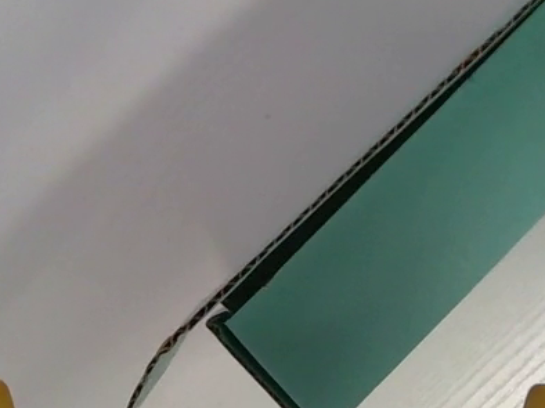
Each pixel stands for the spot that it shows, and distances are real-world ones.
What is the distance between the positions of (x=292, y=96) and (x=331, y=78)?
0.020 metres

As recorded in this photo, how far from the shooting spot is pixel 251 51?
0.831ft

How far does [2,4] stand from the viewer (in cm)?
26.0

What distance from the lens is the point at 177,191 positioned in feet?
0.818

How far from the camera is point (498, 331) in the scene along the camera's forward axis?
238 mm

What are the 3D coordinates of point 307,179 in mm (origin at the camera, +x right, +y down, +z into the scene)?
(16, -11, 247)

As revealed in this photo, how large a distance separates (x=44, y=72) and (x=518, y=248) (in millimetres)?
233

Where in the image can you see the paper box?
(466, 209)

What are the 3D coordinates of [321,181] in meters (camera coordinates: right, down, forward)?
(0.022, -0.010, 0.246)

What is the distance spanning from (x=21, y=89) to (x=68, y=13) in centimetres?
4.3

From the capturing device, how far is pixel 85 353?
0.805 ft

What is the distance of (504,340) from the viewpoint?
238 millimetres

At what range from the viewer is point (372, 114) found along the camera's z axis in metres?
0.248

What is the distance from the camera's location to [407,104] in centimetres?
24.8

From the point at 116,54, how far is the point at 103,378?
15.0 cm
